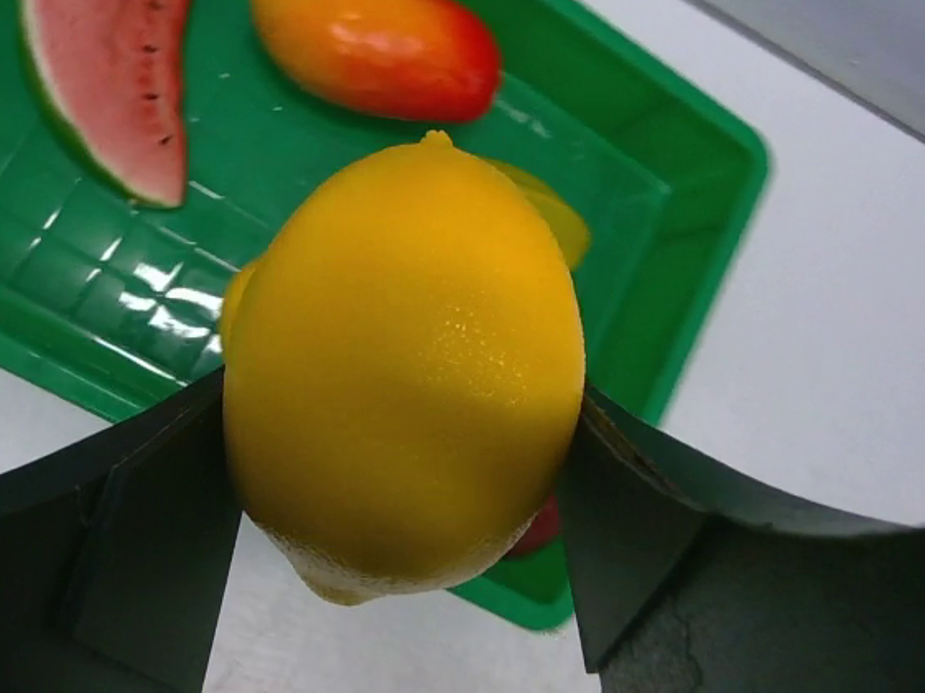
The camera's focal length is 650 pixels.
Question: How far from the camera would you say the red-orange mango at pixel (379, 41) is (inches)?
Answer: 10.6 in

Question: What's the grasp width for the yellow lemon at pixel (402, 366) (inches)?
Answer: 2.5 in

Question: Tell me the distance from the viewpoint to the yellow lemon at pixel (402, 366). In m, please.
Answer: 0.100 m

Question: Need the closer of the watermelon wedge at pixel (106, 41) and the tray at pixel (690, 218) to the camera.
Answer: the watermelon wedge

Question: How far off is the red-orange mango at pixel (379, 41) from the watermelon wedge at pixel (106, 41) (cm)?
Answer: 11.2 cm

